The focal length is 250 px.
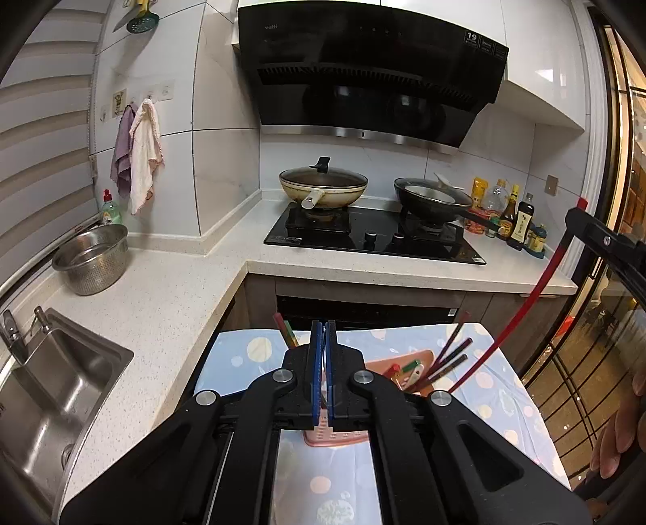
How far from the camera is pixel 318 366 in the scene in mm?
88

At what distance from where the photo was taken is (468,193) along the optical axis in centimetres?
107.7

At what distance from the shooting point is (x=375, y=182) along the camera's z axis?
110.5cm

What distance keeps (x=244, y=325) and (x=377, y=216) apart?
691mm

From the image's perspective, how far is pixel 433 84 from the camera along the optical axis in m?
0.624

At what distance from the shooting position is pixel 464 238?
89.7cm

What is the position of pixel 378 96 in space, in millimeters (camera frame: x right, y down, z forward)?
(209, -630, 780)

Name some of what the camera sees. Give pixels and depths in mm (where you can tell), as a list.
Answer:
- blue spotted cloth (242,355): 448 mm
- steel colander (91,262)
- lidded wok (323,188): 749 mm
- sink (52,387)
- black pan (433,199): 755 mm
- holder (387,369)

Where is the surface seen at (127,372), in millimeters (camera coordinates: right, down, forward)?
(-340, 192, 299)

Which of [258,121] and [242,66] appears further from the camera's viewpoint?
[258,121]

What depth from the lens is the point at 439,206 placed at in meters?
0.753

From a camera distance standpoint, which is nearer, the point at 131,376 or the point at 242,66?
the point at 131,376

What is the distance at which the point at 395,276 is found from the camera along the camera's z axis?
656 mm

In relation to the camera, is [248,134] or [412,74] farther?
[248,134]

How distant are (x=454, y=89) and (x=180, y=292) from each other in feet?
3.335

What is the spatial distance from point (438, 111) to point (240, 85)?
761 mm

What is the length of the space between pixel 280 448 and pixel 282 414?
1.096ft

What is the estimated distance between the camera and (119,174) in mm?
499
